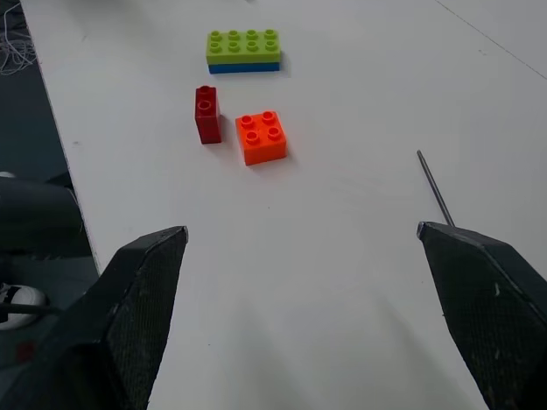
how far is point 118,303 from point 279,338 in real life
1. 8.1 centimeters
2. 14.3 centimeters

2

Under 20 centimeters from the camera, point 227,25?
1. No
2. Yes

1

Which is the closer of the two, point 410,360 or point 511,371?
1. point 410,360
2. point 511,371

2

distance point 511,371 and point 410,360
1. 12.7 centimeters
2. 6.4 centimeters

1

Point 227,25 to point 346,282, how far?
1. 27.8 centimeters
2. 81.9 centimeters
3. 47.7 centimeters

1

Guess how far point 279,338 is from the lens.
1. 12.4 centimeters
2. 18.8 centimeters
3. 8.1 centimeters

2

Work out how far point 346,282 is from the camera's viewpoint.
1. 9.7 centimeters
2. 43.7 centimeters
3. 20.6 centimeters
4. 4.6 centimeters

3

